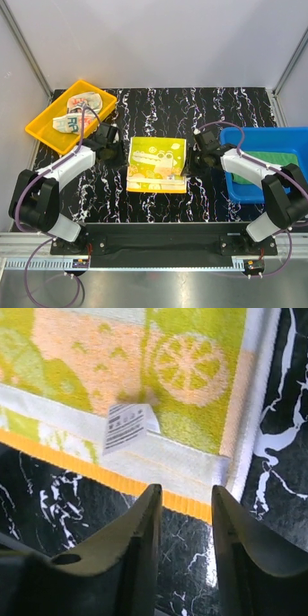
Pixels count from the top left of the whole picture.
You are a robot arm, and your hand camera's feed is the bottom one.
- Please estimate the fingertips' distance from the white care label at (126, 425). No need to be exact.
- roughly 6 cm
